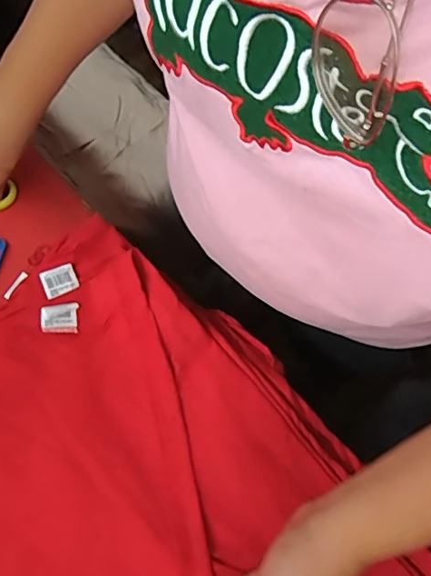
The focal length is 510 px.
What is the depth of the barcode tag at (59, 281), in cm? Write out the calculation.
Edges: (42, 287), (76, 274)
Actual size ≈ 3.7 cm
Size in the image = √((76 − 42)² + (287 − 274)²) = 36 px
Distance from the camera = focal length × actual size / size in the image = 510 × 3.7 / 36 = 52.4 cm
